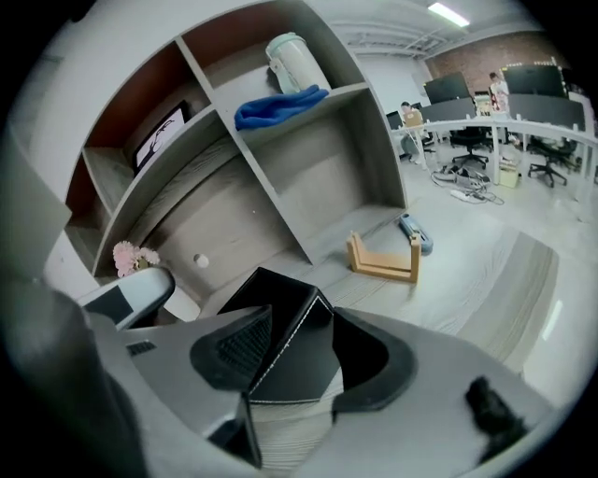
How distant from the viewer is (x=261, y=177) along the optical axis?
0.664ft

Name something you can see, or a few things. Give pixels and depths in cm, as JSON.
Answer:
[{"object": "black box", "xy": [279, 293], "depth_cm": 12.2}]

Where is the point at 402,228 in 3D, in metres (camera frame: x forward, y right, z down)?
(0.247, 0.198, -0.021)

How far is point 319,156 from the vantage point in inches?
12.87

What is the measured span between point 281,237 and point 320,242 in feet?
0.370

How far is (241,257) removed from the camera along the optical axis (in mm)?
396

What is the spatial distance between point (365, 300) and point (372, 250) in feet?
0.330

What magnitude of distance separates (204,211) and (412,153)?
3663mm

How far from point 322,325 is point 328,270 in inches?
6.22

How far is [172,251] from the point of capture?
0.336 m

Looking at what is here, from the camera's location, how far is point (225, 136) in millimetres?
247

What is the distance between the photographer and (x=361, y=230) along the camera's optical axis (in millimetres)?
310

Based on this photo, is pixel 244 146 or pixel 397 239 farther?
pixel 397 239

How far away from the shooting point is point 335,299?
20.7 centimetres

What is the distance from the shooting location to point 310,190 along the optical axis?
0.360 m

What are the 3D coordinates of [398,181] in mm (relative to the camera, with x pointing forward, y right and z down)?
(260, 208, -125)

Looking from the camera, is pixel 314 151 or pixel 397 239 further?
pixel 314 151

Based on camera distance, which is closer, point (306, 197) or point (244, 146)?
point (244, 146)
